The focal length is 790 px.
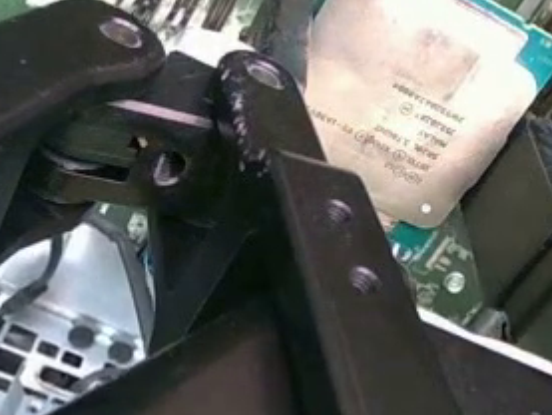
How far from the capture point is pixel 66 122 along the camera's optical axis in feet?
0.329

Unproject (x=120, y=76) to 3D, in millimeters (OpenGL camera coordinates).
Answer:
(-19, 16, -99)

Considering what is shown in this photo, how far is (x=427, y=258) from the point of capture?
0.959 feet

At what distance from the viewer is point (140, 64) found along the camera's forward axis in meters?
0.102

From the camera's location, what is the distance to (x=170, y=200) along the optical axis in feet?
0.361

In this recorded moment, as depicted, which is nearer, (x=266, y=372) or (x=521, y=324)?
(x=266, y=372)

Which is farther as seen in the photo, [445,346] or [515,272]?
[515,272]

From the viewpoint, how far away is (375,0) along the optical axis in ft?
0.434

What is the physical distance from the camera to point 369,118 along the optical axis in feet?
0.470

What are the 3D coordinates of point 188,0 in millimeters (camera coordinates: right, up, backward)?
(-27, 64, -243)

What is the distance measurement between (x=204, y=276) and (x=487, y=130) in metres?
0.069

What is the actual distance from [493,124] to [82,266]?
21.8 cm

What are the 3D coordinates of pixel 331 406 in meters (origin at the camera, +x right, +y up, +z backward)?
(0.005, -0.016, -0.066)

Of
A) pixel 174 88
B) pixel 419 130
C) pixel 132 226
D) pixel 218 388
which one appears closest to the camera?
pixel 218 388

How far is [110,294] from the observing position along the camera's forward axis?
1.083 feet

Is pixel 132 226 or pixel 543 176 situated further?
pixel 132 226

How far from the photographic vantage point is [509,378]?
8.7 centimetres

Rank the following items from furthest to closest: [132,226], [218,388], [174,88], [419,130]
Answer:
[132,226]
[419,130]
[174,88]
[218,388]

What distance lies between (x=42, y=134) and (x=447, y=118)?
0.077 m

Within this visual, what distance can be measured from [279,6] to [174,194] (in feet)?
0.140

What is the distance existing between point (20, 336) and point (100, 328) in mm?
31

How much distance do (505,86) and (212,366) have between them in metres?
0.090

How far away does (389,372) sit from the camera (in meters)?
0.069
